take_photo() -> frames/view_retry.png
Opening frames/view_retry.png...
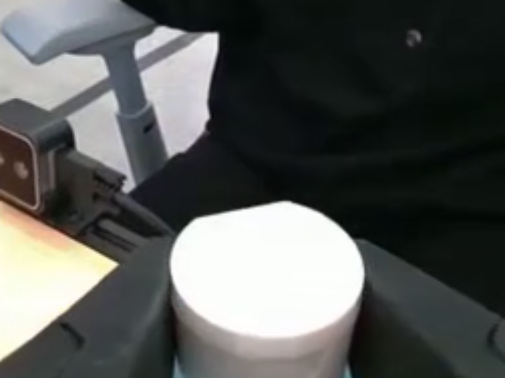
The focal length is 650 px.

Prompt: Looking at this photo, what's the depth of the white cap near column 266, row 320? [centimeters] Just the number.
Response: 8.6

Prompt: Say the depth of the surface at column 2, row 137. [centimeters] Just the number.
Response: 32.9

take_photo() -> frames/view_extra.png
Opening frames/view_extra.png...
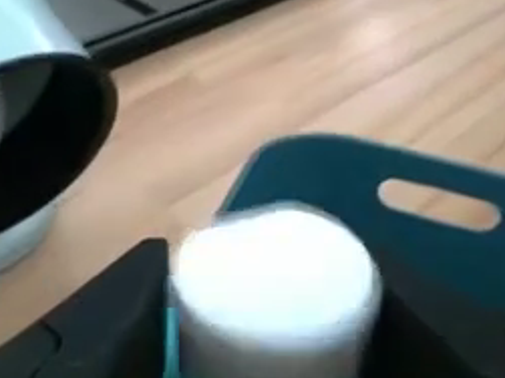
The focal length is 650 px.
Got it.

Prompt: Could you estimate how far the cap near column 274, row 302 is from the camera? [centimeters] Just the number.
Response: 8.8

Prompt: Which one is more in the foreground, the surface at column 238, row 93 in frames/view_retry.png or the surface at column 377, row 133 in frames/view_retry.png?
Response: surface at column 377, row 133 in frames/view_retry.png

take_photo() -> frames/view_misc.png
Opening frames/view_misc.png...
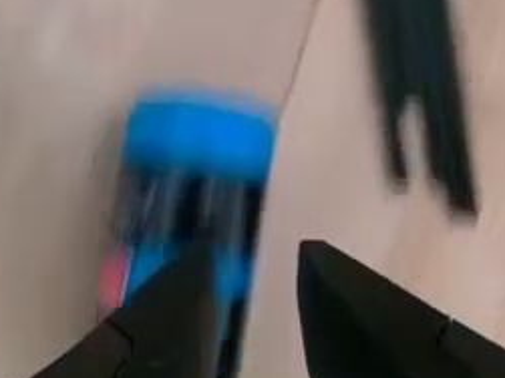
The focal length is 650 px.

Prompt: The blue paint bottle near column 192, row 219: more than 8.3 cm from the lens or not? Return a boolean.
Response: true

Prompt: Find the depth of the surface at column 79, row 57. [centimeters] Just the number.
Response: 15.1

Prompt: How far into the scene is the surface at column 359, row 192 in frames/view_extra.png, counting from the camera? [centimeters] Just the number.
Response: 27.8

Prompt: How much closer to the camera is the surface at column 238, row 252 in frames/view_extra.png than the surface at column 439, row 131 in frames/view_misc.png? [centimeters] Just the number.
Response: 10.2

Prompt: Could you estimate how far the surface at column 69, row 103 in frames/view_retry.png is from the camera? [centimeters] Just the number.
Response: 196.6

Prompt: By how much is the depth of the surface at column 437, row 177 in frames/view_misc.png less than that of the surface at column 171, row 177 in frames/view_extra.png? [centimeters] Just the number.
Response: 16.7

